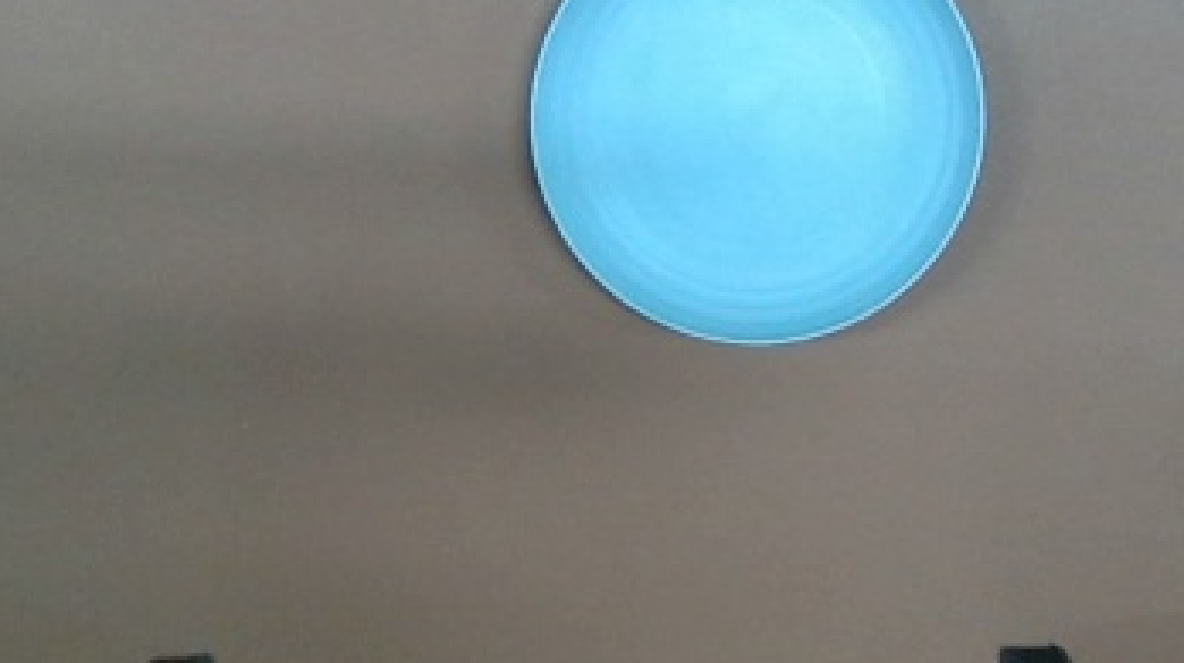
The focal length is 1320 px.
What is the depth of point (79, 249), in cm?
62.5
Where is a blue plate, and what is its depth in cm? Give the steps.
Position in the image: (757, 73)
Endpoints: (532, 119), (981, 119)
Apparent size = 981 − 532 = 449 px
Actual size ≈ 20.2 cm
Distance from the camera = focal length × actual size ÷ apparent size = 1320 × 20.2 ÷ 449 = 59.4 cm
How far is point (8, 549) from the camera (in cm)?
64.9
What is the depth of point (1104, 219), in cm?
60.2
